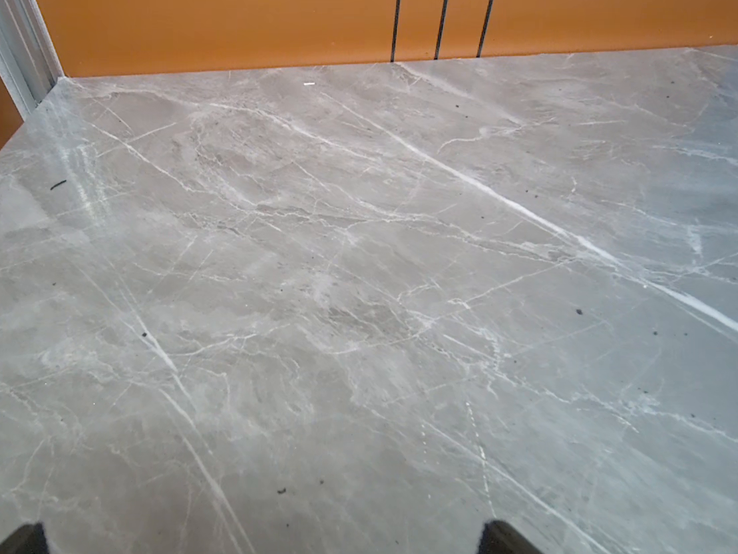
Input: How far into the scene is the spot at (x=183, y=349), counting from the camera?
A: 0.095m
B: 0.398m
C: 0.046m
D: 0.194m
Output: D: 0.194m
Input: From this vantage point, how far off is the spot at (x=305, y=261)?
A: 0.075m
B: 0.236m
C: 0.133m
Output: B: 0.236m
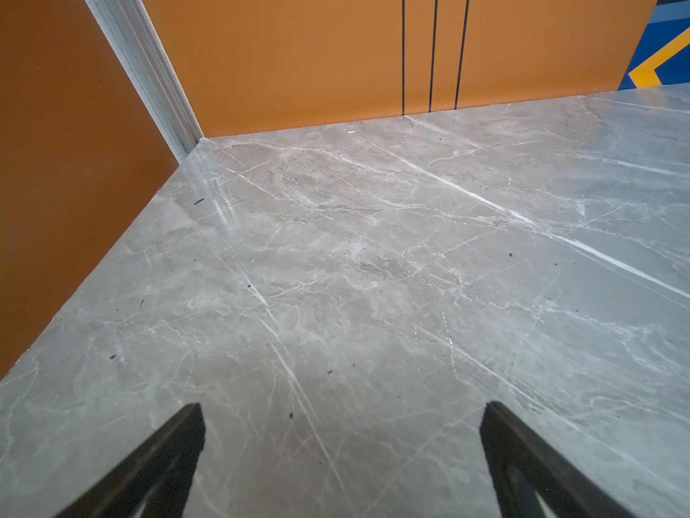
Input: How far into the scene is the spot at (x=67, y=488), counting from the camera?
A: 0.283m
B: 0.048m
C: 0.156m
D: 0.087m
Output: C: 0.156m
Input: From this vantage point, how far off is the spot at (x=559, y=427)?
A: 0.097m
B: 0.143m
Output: B: 0.143m
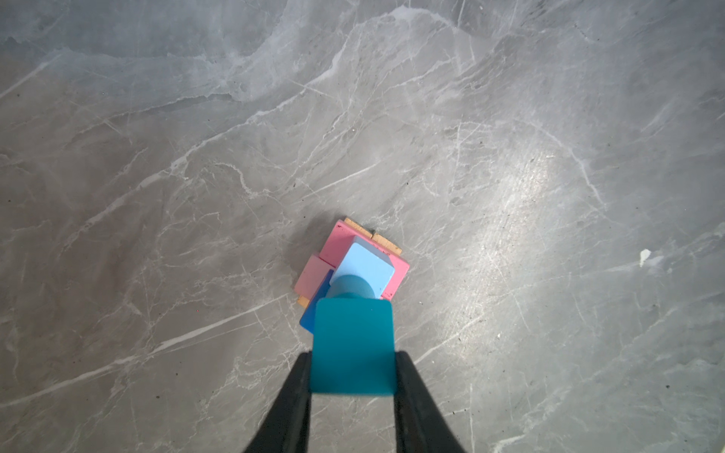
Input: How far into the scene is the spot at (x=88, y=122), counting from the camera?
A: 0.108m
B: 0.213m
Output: B: 0.213m
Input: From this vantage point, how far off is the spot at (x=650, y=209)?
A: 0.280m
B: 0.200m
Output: B: 0.200m
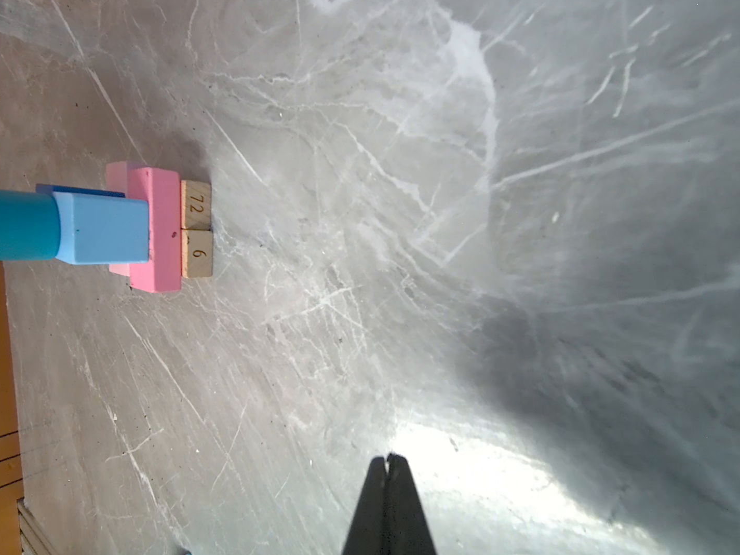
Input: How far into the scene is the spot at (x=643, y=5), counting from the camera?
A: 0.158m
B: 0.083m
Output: B: 0.083m
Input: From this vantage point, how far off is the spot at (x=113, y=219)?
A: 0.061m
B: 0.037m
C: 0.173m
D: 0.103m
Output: C: 0.173m
